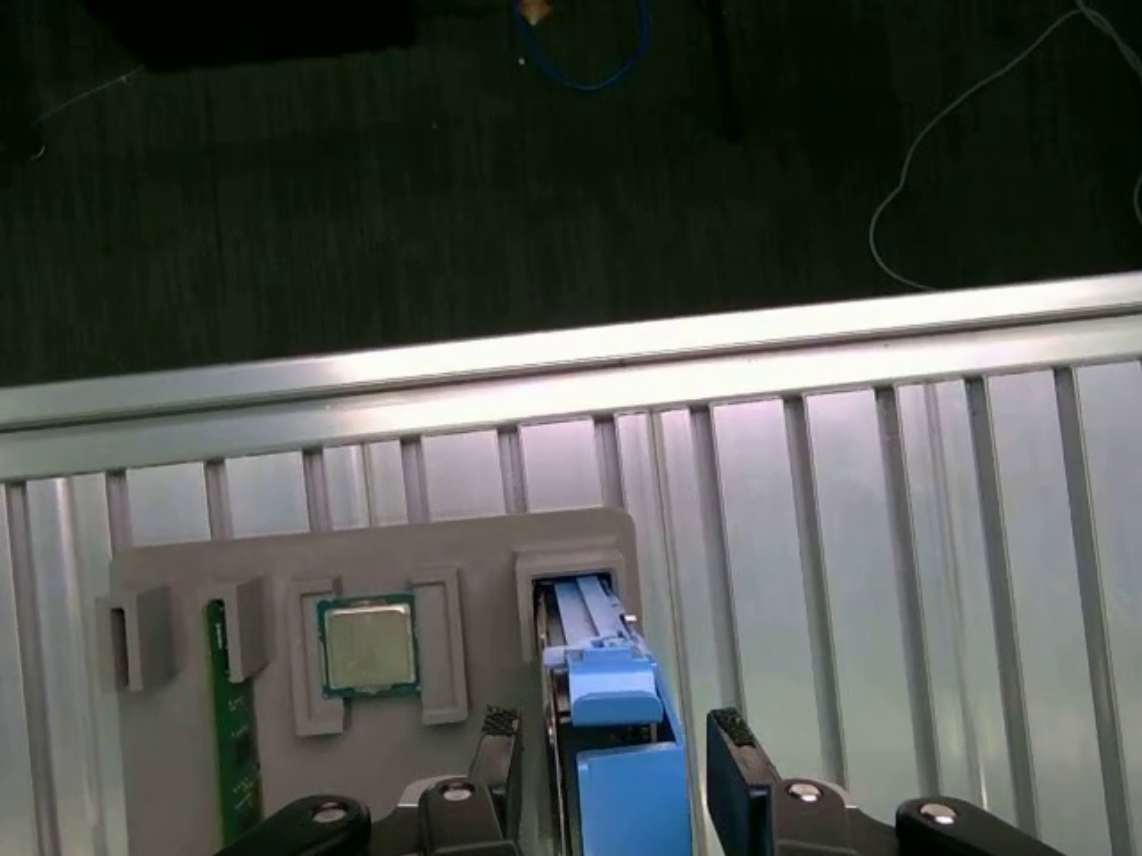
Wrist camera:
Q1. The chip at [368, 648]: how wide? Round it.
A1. 4 centimetres

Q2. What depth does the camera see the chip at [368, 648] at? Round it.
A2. 26 centimetres

